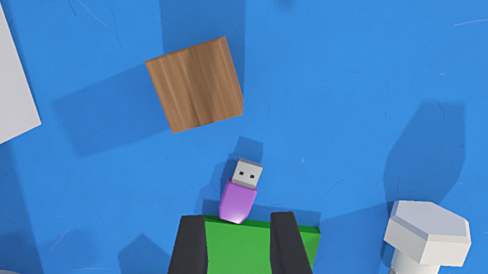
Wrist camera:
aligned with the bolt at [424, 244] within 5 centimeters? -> No
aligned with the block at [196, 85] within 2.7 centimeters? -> No
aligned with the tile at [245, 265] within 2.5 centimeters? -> No
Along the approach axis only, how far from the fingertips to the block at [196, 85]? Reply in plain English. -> The forward offset of the block at [196, 85] from the gripper's fingertips along the gripper's axis is 2.6 centimeters.
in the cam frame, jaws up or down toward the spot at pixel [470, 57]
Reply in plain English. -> In my own camera frame, to point at the spot at pixel [470, 57] I have to go up.
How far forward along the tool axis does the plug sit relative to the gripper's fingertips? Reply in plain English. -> In the gripper's forward direction, the gap from the tips to the plug measures 4.2 centimeters.
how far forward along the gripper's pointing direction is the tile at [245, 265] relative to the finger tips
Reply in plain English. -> Looking down the gripper's axis, the fingertips are behind the tile at [245, 265] by 4.3 centimeters.
